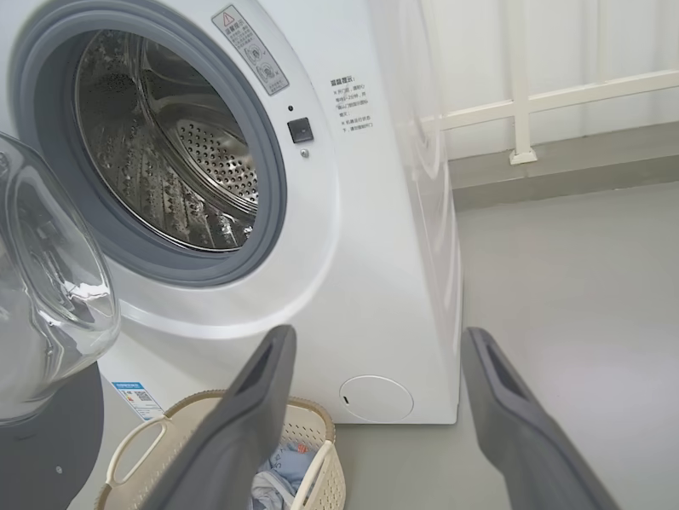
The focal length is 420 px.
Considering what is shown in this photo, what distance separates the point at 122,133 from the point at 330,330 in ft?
1.589

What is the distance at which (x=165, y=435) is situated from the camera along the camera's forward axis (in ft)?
1.955

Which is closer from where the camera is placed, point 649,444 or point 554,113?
point 649,444

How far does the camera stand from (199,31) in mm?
393

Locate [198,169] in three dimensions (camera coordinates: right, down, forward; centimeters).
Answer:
(-27.2, -16.4, 82.8)

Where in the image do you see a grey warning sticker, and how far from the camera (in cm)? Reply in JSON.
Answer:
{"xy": [249, 49], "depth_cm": 38.8}

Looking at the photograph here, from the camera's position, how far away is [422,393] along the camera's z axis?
552 mm

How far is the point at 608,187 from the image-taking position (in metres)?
1.065

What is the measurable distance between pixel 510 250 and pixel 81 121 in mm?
846

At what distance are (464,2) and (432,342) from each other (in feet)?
3.017

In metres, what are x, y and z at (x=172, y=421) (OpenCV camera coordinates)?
(-0.241, 0.242, 0.607)

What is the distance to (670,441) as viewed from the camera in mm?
481

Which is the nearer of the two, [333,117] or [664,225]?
[333,117]

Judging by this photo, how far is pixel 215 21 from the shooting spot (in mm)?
383

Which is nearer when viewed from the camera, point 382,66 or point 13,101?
point 382,66

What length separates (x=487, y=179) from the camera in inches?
44.15

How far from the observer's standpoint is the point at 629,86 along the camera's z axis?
0.997m

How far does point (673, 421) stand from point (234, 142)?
0.801 m
